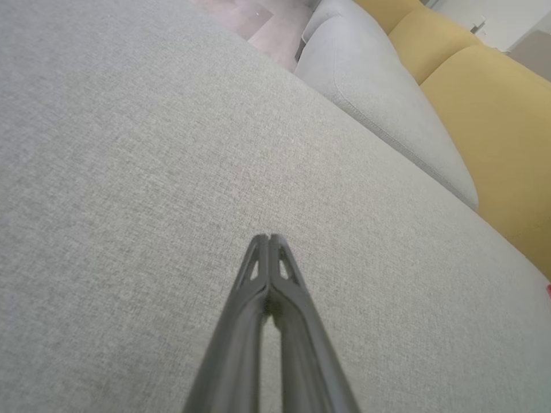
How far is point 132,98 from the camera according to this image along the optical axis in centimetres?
19.0

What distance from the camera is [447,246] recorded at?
31.6 cm

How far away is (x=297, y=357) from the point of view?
0.197 feet

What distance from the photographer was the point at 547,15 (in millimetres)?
1452

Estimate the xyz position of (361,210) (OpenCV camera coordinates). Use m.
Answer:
(0.079, 0.004, 0.260)

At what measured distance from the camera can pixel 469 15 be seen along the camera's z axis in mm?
2149

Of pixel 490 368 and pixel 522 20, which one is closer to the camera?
pixel 490 368

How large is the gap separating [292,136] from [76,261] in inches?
8.10

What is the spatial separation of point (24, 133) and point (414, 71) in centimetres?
194.7

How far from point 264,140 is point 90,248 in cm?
15.7

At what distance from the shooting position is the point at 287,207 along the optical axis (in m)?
0.209

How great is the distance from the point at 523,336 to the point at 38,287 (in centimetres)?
43.9

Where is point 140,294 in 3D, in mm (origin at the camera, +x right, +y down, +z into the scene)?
(-64, 42, 128)

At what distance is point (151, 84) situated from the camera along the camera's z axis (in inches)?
8.24

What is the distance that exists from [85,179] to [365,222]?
8.31 inches

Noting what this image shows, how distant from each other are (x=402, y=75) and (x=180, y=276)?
1.234 m

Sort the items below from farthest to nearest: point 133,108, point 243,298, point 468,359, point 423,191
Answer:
point 423,191, point 468,359, point 133,108, point 243,298

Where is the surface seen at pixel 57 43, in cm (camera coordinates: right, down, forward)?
(-15.0, -11.2, 18.6)

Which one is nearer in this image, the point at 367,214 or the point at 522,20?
the point at 367,214

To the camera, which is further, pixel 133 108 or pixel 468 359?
pixel 468 359

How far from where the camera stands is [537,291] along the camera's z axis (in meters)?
0.432

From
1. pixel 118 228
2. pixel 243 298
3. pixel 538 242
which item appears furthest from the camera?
pixel 538 242

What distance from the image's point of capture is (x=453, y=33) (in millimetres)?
1570
